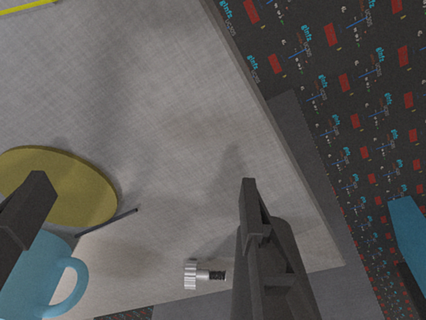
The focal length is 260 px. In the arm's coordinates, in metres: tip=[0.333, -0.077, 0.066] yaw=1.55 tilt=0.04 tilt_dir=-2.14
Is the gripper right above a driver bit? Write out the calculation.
Driver bit: at (106, 222)
Spot straight below the gripper: (162, 135)
Gap right in the image: about -0.059 m
Gap up in the image: about -0.101 m
Image right, in the arm's axes = (cos(yaw), sin(yaw)) = (cos(1.55), sin(1.55)) = (0.021, 1.000)
Image up, in the arm's axes = (-sin(yaw), cos(yaw)) = (-1.000, 0.021)
Move = gap right * image right + gap up * image up = -0.059 * (0.021, 1.000) + (-0.101) * (-1.000, 0.021) = (0.100, -0.061) m
Goal = tip + move = (0.333, -0.077) + (0.100, -0.061) = (0.433, -0.138) m
Distance to move = sqrt(0.100^2 + (-0.061)^2) = 0.117 m
Lined up (within 0.02 m)? 0.117 >= 0.02, so no
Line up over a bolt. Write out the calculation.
Bolt: at (199, 275)
Spot straight below the gripper: (162, 135)
Gap right in the image: about 0.027 m
Gap up in the image: about -0.166 m
Image right, in the arm's axes = (cos(yaw), sin(yaw)) = (cos(1.55), sin(1.55)) = (0.021, 1.000)
Image up, in the arm's axes = (-sin(yaw), cos(yaw)) = (-1.000, 0.021)
Move = gap right * image right + gap up * image up = 0.027 * (0.021, 1.000) + (-0.166) * (-1.000, 0.021) = (0.167, 0.024) m
Goal = tip + move = (0.333, -0.077) + (0.167, 0.024) = (0.500, -0.053) m
Distance to move = sqrt(0.167^2 + 0.024^2) = 0.169 m
Lined up before moving (within 0.02 m)? 0.169 >= 0.02, so no
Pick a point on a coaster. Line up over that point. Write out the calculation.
Coaster: at (69, 180)
Spot straight below the gripper: (162, 135)
Gap right in the image: about -0.075 m
Gap up in the image: about -0.045 m
Image right, in the arm's axes = (cos(yaw), sin(yaw)) = (cos(1.55), sin(1.55)) = (0.021, 1.000)
Image up, in the arm's axes = (-sin(yaw), cos(yaw)) = (-1.000, 0.021)
Move = gap right * image right + gap up * image up = -0.075 * (0.021, 1.000) + (-0.045) * (-1.000, 0.021) = (0.043, -0.076) m
Goal = tip + move = (0.333, -0.077) + (0.043, -0.076) = (0.376, -0.153) m
Distance to move = sqrt(0.043^2 + (-0.076)^2) = 0.087 m
Lined up before moving (within 0.02 m)? 0.087 >= 0.02, so no
